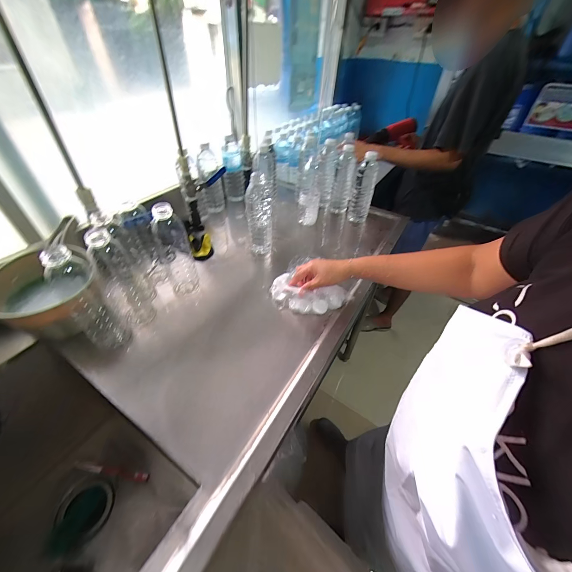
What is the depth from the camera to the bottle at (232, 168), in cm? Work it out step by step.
Edges: (229, 135), (236, 202)
Real span across the line of sight ≈ 22.5 cm
Apparent span = √((236 − 229)² + (202 − 135)²) = 67 px
Focal length ≈ 260 px
Depth = focal length × real span / apparent span = 260 × 22.5 / 67 = 87.3 cm
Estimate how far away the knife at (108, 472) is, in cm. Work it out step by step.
Edges: (75, 464), (148, 478)
Real span across the line of sight ≈ 18.4 cm
Apparent span = √((148 − 75)² + (478 − 464)²) = 74 px
Depth = focal length × real span / apparent span = 260 × 18.4 / 74 = 64.6 cm
